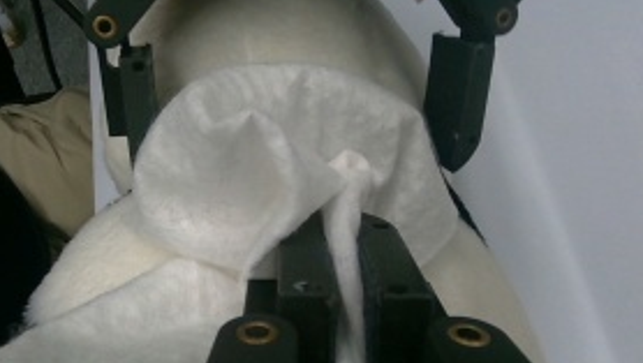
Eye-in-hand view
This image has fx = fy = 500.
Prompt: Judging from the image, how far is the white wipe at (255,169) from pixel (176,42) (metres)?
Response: about 0.075 m

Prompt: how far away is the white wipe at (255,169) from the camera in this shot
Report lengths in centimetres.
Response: about 10.7 cm

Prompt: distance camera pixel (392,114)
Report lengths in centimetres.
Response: about 12.7 cm

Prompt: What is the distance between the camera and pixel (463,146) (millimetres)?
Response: about 163 mm

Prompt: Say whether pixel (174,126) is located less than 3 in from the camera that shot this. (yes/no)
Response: no

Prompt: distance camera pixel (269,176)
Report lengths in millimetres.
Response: about 106 mm

